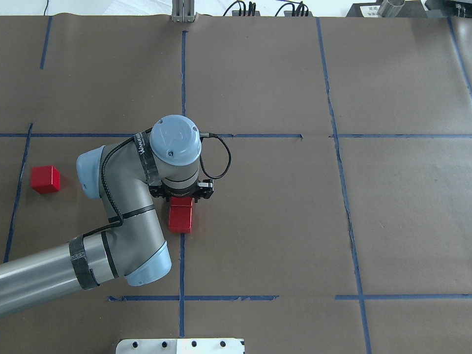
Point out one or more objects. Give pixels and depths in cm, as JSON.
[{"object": "aluminium profile post", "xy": [183, 11], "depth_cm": 99.3}]
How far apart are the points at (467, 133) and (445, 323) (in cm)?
49.3
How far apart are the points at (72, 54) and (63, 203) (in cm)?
44.2
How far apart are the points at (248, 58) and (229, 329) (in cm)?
71.4
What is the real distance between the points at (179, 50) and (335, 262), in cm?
69.6
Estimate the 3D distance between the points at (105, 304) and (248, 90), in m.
0.651
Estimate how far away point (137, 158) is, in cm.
52.1
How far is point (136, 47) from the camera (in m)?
0.991
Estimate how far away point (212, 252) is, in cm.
79.4
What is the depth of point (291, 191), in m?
0.849
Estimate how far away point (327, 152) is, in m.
0.888
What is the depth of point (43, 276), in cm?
48.3
